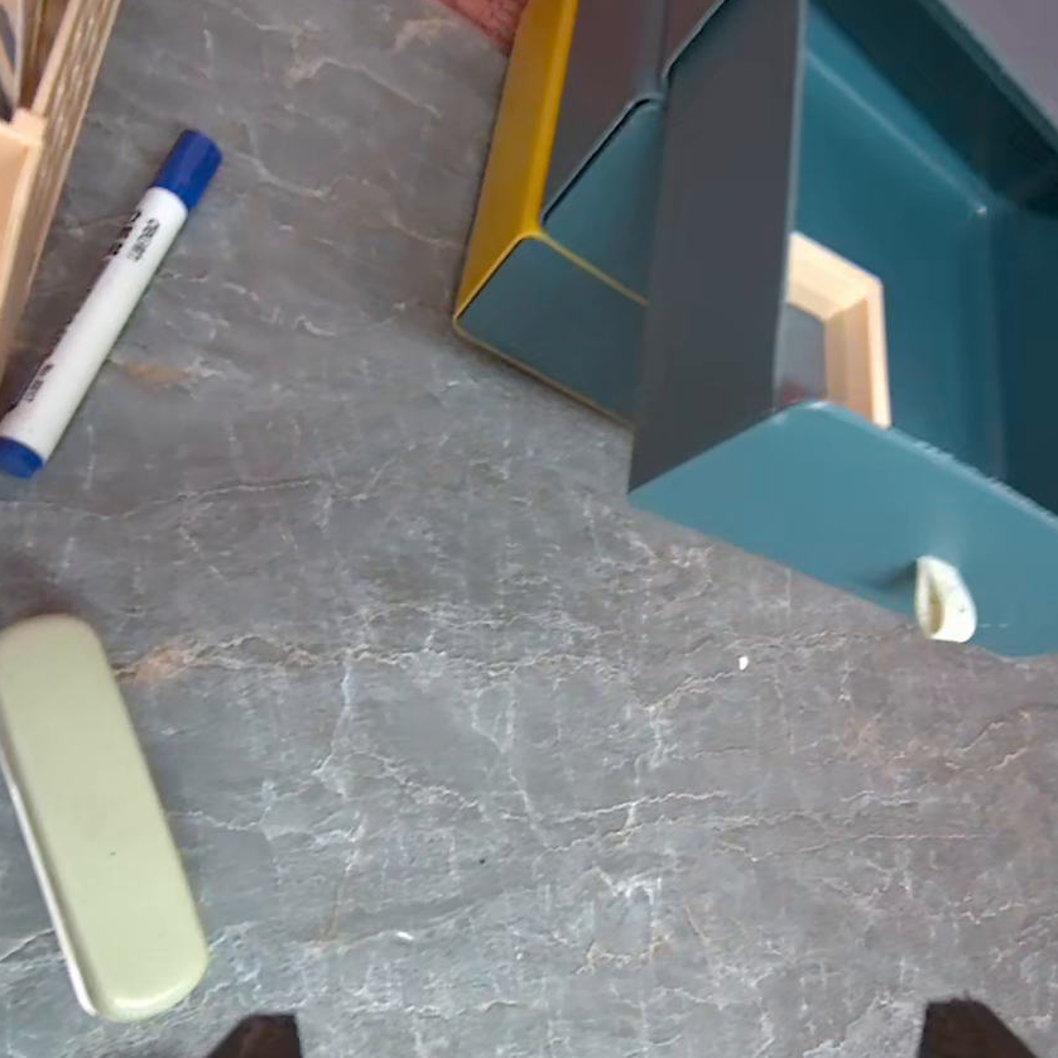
Q1. How long is the grey-green eraser-like block in actual size? Measure in inches. A rough figure will do.
A1. 4 inches.

Q2. What's the depth of the grey-green eraser-like block in this frame? Measure in inches. A rough figure will do.
A2. 9 inches.

